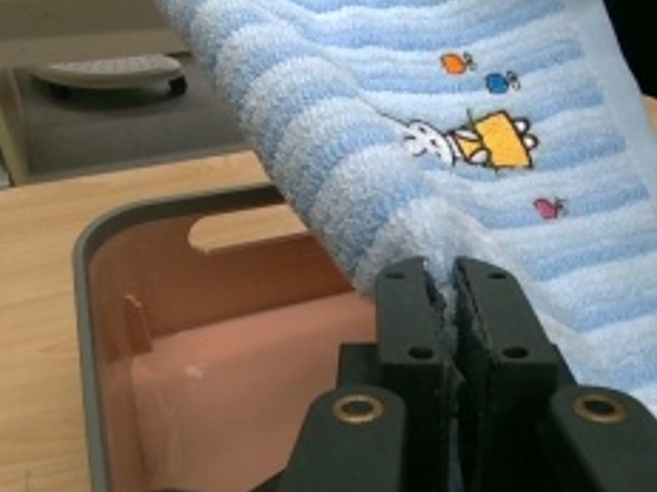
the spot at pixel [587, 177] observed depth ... 18.6 cm
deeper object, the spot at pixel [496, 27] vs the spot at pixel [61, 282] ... the spot at pixel [61, 282]
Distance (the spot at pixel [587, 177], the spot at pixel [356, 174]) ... 9.3 cm
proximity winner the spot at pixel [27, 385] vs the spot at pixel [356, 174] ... the spot at pixel [356, 174]
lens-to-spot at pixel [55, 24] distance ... 130.0 cm
